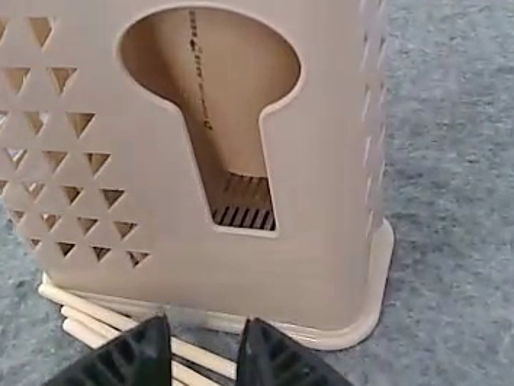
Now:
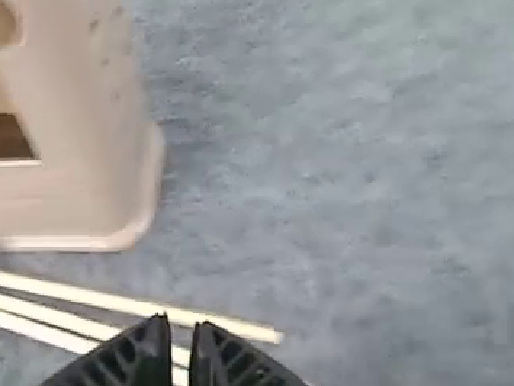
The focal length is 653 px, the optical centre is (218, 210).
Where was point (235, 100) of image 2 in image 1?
[480, 202]
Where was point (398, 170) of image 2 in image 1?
out of view
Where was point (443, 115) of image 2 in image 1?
out of view
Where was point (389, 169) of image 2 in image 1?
out of view
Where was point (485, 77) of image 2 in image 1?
out of view
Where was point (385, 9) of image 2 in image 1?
out of view
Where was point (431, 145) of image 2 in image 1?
out of view
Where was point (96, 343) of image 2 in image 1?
out of view
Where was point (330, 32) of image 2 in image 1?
out of view
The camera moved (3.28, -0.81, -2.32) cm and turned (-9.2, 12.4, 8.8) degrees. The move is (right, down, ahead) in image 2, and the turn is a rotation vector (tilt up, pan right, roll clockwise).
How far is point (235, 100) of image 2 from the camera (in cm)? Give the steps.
Same point in image 1: (480, 202)
Lens distortion: small
Corrected for the turn = (480, 202) rotated by (9.2, -12.4, -8.8) degrees = (318, 72)
Disparity in x = 318 - 235 = 83 px
Pixels from centre = 318 - 218 = 100 px
Depth = (focal length · move right - pixels from centre · move ahead) / disparity = (653 · 3.28 - 100 · (-2.32)) / 83 = (2141.84 - (-232)) / 83 = 2373.84 / 83 = 28.6 cm
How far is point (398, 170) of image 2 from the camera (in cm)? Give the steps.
Same point in image 1: out of view, so can't triangulate
Depth by eye ≈ 26.0 cm
